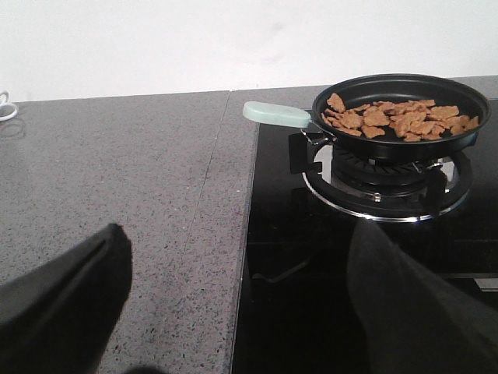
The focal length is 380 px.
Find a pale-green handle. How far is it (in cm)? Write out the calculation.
Pixel: (267, 113)
Endpoints: (243, 110), (310, 119)
Size in the image = sqrt((310 - 243)**2 + (119 - 110)**2) = 68 px
Physical size ~ 6.3 cm
Depth = focal length * physical size / size in the image = 380 * 6.3 / 68 = 35.2 cm
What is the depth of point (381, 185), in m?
0.387
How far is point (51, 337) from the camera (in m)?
0.072
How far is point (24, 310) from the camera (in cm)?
6.7
